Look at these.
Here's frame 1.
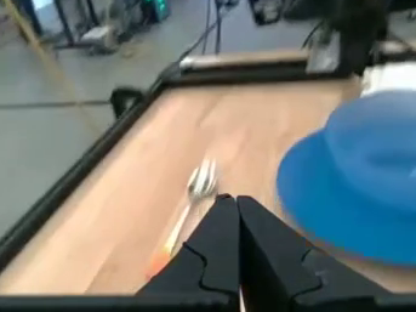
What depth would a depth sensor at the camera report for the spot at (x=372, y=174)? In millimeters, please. Roughly 347 millimetres.
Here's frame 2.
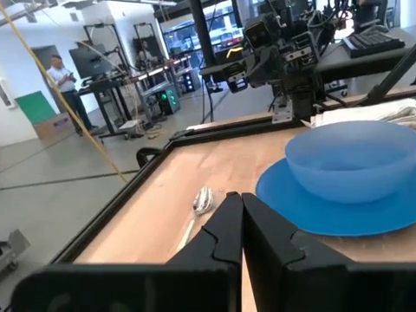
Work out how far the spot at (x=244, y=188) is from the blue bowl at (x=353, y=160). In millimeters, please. Roughly 182 millimetres.
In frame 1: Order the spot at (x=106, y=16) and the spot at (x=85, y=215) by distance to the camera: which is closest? The spot at (x=85, y=215).
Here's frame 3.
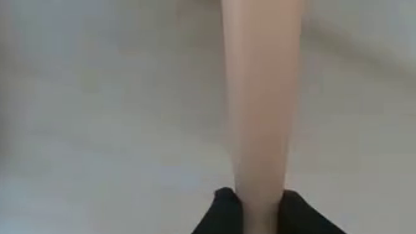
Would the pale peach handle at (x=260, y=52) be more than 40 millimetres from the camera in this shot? Yes.
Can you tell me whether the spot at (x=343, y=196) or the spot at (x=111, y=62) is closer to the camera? The spot at (x=111, y=62).
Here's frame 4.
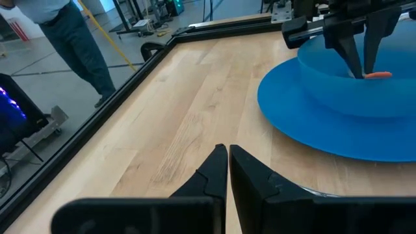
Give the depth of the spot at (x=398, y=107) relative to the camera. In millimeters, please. Roughly 214 millimetres.
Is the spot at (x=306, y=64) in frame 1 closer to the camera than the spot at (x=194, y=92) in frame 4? No.
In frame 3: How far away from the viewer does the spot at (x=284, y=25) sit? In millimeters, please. Roughly 79 millimetres.
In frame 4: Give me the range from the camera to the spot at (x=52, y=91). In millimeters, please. Roughly 2829 millimetres.
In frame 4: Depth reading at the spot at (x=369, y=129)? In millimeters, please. Roughly 237 millimetres.
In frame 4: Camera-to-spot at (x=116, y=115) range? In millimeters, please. Roughly 408 millimetres.
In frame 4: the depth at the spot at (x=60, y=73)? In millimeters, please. Roughly 3296 millimetres.
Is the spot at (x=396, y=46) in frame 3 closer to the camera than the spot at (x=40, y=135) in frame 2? Yes.
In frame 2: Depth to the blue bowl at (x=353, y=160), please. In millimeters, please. Roughly 434 millimetres.
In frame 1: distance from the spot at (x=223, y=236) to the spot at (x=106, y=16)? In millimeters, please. Roughly 4845 millimetres.
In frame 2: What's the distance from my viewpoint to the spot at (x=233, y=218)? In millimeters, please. Roughly 80 millimetres.
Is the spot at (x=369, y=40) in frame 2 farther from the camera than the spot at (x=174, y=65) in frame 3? Yes.
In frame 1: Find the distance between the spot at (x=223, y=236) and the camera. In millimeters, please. Roughly 80 millimetres.
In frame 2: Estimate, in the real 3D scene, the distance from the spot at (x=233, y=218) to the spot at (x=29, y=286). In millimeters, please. Roughly 54 millimetres.
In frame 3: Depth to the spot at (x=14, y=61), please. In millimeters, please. Roughly 133 millimetres.
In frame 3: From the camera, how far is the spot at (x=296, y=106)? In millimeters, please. Roughly 136 millimetres.
